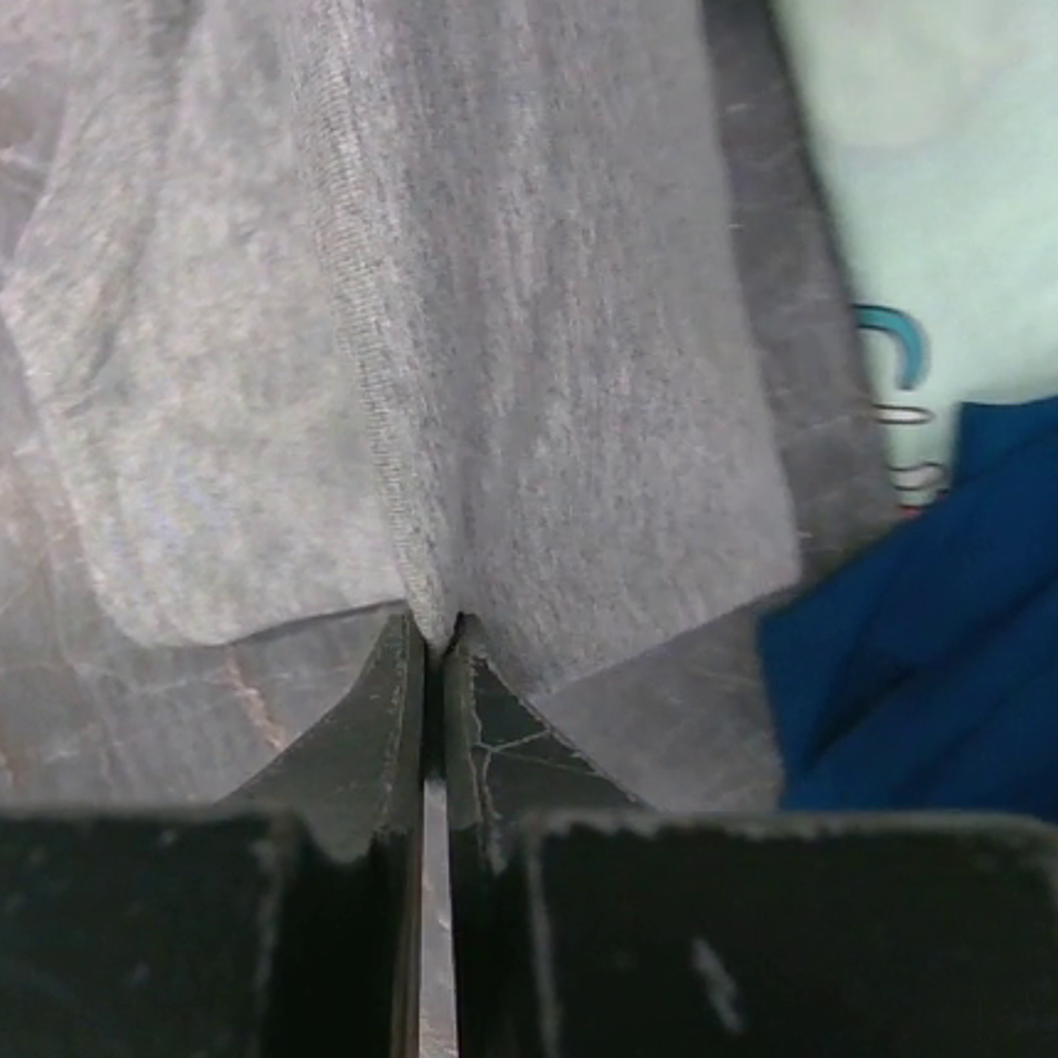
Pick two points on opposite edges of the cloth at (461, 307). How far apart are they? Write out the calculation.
Real span ≈ 17.1 cm
Endpoints: (6, 307), (741, 307)
Span in pixels = 741 − 6 = 735 px
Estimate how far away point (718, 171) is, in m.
0.210
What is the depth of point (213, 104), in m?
0.213
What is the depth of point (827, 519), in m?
0.244
